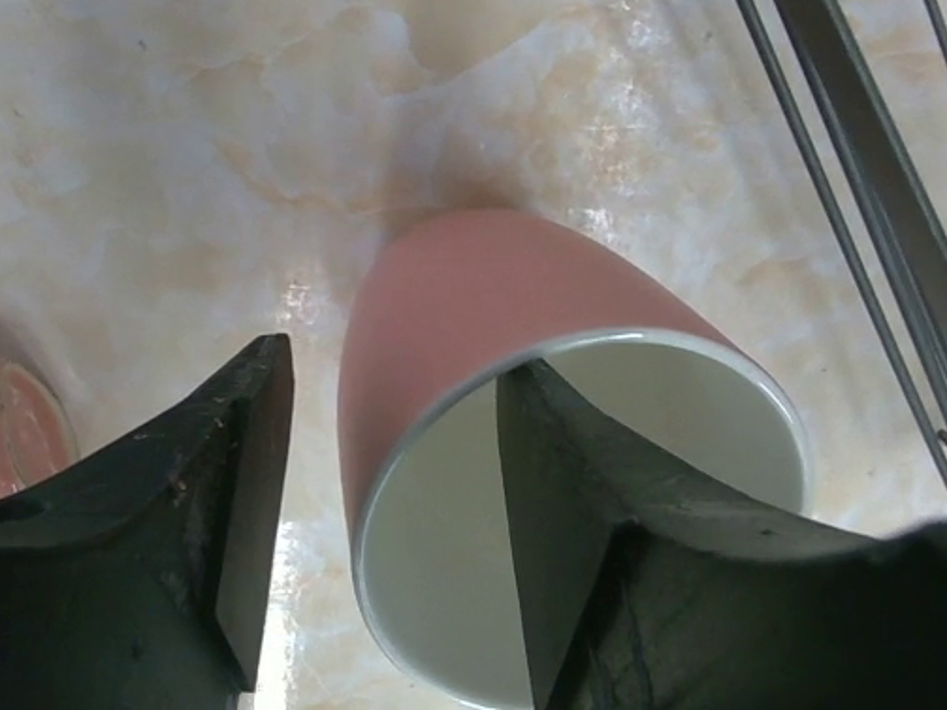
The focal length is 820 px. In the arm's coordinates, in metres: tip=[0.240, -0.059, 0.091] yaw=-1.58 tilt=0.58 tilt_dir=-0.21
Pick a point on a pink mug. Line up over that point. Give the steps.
Pink mug: pixel (494, 290)
Where the gripper would land: (388, 363)
Error right in the picture ~ 0.020 m
Error up in the picture ~ 0.013 m
Picture right, in the arm's axes = (cos(yaw), sin(yaw)) = (cos(-1.58), sin(-1.58)) = (-0.009, -1.000)
Picture up, in the arm's axes = (-sin(yaw), cos(yaw)) = (1.000, -0.009)
Move = error right * picture right + error up * picture up = 0.020 * (-0.009, -1.000) + 0.013 * (1.000, -0.009) = (0.013, -0.020) m
New position = tip + move = (0.240, -0.059) + (0.013, -0.020) = (0.253, -0.079) m
Length of the move = sqrt(0.013**2 + (-0.020)**2) = 0.024 m
Already lined up (within 0.02 m)? 0.024 >= 0.02, so no
